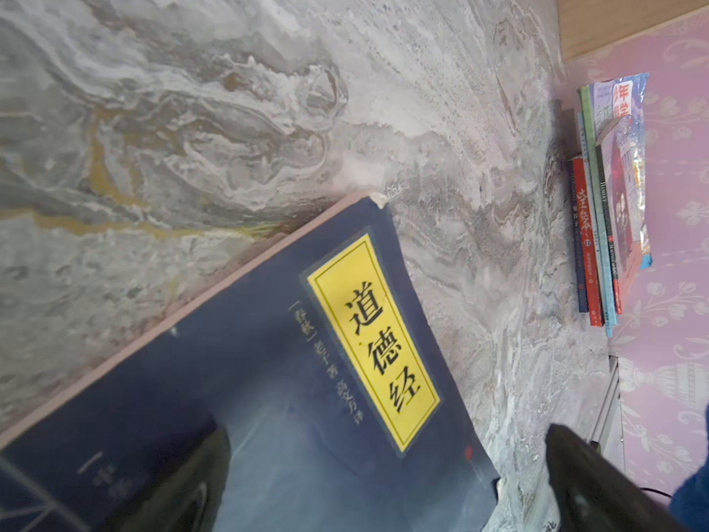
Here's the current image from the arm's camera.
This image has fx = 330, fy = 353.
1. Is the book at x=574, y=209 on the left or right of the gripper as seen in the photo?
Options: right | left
right
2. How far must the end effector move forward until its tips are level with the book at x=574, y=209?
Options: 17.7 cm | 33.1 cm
33.1 cm
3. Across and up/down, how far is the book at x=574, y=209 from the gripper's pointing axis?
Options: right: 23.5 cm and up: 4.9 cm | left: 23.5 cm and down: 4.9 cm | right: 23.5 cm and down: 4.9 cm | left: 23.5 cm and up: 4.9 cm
right: 23.5 cm and down: 4.9 cm
